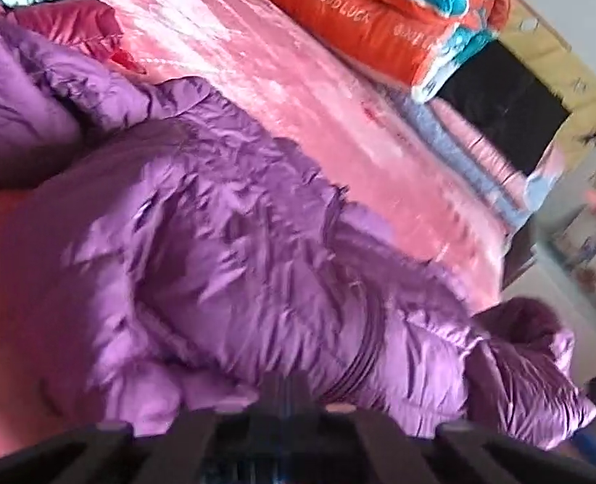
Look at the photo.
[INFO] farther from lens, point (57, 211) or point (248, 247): point (248, 247)
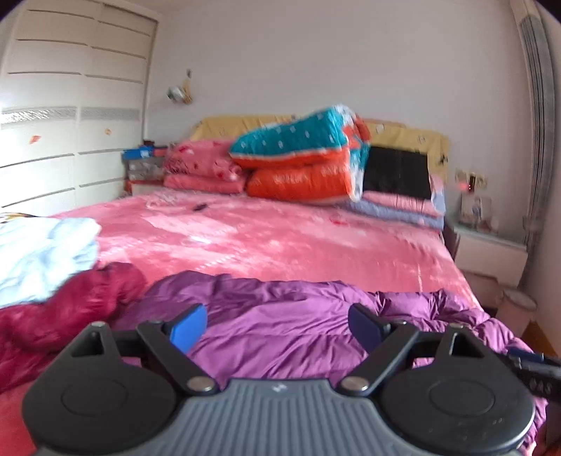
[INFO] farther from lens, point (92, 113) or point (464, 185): point (92, 113)
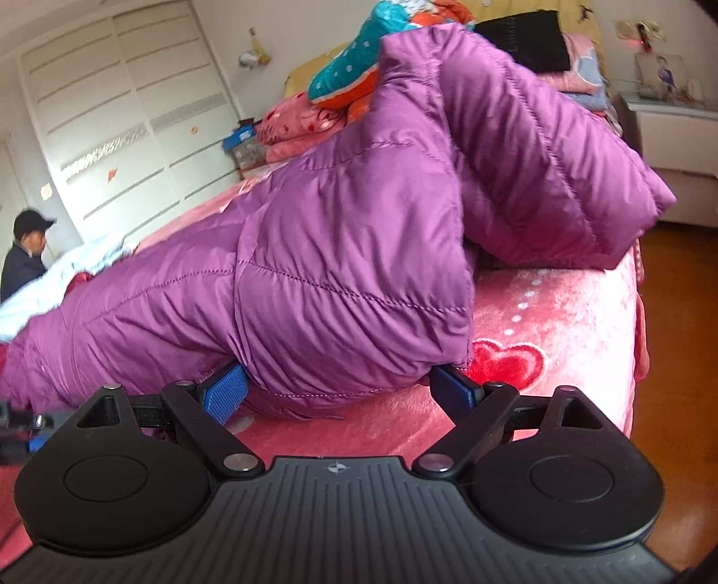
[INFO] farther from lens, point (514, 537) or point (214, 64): point (214, 64)
